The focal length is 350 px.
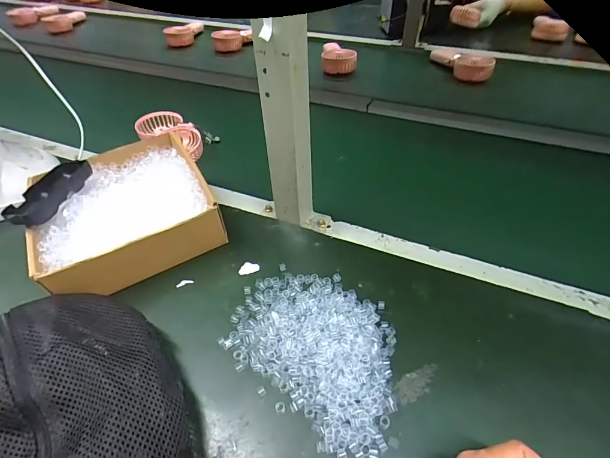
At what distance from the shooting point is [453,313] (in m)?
0.377

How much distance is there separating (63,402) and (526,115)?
0.882 m

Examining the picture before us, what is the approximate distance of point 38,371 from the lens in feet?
0.956

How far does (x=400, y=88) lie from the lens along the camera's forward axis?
107.0 cm

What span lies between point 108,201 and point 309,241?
0.829 ft

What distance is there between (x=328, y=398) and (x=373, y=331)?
0.083 metres

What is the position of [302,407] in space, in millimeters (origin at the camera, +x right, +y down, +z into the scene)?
(-2, 165, 325)

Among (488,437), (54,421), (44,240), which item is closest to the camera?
(54,421)

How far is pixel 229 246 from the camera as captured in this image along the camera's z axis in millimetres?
471

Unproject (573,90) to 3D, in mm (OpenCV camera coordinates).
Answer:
(483, -249, 633)

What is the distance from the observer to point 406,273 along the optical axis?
0.423m

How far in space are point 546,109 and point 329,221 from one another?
20.53 inches

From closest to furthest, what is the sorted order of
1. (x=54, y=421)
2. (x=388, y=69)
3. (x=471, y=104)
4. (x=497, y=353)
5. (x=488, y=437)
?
(x=54, y=421)
(x=488, y=437)
(x=497, y=353)
(x=471, y=104)
(x=388, y=69)

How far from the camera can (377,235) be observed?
1.573 ft

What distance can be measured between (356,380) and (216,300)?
18.4 centimetres

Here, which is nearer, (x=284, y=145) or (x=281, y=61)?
(x=281, y=61)

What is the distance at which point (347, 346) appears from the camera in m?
0.349

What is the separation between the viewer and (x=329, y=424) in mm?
310

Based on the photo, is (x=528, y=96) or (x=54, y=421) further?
(x=528, y=96)

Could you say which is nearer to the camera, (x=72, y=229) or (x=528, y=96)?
(x=72, y=229)

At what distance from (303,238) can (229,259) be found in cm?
10.0

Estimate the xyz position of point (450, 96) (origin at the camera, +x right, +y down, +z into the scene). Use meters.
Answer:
(0.391, -0.354, 0.942)

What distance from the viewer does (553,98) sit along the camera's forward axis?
67.5cm
